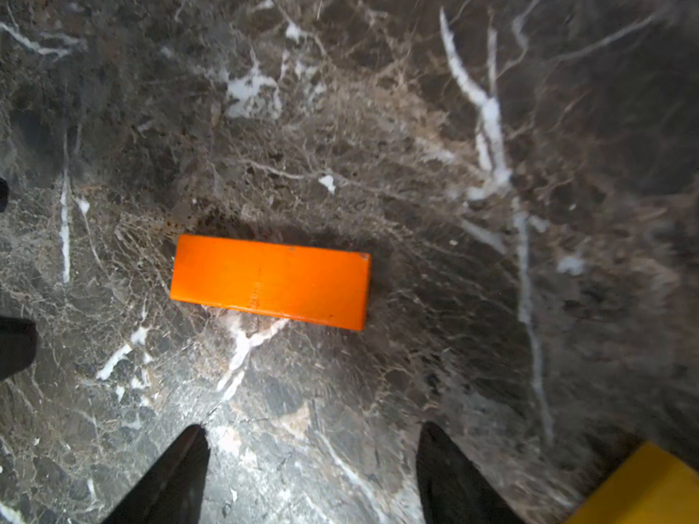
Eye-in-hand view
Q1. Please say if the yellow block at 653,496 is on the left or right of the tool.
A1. Right, no doubt.

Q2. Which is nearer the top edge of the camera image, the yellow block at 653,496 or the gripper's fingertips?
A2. The gripper's fingertips are closer to the top edge than the yellow block at 653,496.

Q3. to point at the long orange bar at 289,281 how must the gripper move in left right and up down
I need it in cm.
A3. Needs 1 cm to the left and 2 cm up to point at the long orange bar at 289,281.

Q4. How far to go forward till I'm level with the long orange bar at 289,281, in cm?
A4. 5 cm in the pointing direction.

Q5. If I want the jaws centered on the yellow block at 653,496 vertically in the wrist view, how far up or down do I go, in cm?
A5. Go 2 cm down.

